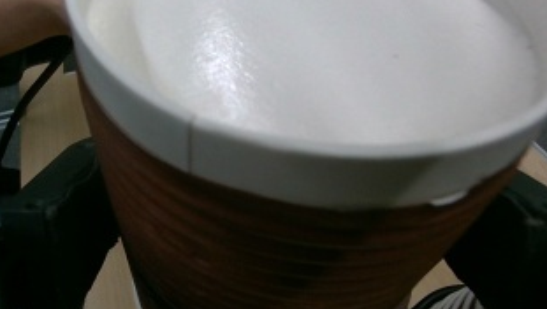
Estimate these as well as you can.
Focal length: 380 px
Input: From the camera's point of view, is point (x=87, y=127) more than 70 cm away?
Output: No.
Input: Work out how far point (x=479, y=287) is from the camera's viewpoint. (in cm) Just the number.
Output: 8.0
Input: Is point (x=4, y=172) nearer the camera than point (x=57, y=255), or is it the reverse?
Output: point (x=57, y=255)
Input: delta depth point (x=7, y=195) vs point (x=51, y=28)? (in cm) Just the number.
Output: 7.1
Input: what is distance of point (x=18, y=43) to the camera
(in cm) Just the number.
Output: 37.2
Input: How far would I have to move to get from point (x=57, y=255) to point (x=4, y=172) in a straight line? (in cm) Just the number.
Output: 47.4
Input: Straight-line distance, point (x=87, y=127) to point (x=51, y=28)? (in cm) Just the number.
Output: 14.2
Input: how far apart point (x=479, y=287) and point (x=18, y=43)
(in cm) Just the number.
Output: 44.9
